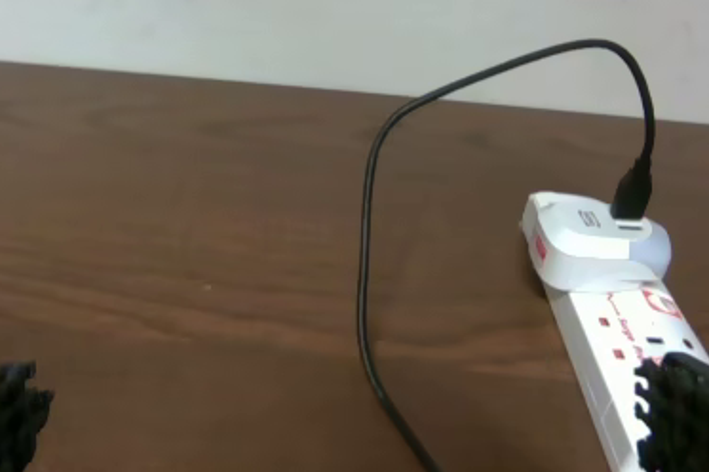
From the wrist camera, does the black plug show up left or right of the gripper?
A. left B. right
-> B
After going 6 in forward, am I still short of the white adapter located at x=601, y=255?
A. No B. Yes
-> B
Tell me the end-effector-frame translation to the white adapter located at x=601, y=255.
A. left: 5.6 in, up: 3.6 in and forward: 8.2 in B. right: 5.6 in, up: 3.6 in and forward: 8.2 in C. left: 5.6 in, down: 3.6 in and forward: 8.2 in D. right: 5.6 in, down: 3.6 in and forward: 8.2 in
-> D
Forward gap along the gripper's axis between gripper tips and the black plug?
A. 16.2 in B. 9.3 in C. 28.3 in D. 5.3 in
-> B
